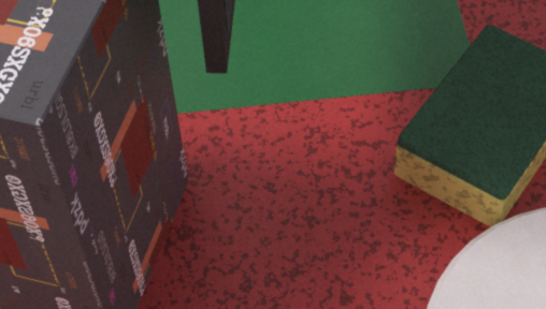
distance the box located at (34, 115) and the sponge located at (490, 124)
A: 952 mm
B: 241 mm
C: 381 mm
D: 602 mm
B: 241 mm
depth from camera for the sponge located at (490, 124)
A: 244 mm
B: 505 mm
B: 505 mm
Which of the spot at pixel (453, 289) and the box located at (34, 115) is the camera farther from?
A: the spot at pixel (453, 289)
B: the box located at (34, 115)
A: the spot at pixel (453, 289)
